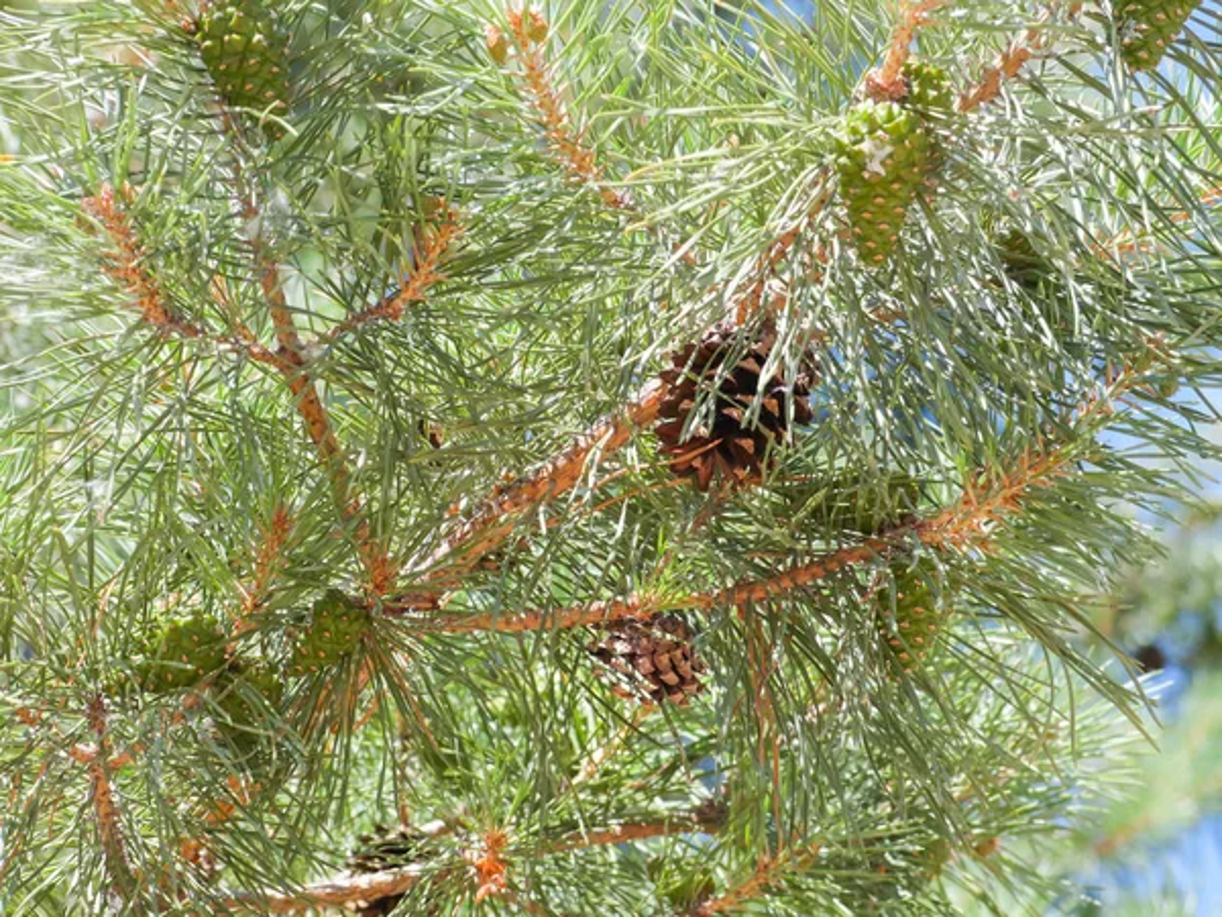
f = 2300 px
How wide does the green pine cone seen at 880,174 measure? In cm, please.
2 cm

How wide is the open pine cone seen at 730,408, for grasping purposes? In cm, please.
5 cm

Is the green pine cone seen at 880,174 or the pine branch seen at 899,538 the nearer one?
the green pine cone

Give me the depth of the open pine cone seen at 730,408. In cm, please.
66 cm

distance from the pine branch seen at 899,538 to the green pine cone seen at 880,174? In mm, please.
137 mm

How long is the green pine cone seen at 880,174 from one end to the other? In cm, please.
4 cm

